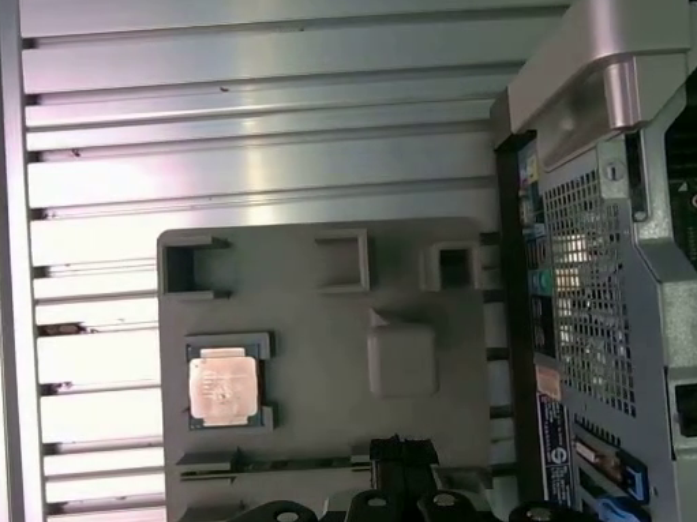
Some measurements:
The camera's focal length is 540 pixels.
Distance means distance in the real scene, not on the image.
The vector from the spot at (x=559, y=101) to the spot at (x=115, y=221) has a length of 29.0 cm.
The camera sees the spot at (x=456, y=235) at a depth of 36.5 cm.
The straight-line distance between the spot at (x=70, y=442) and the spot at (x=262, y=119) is 25.5 cm.
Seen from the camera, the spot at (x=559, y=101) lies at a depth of 25.6 cm.
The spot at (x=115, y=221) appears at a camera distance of 37.2 cm.
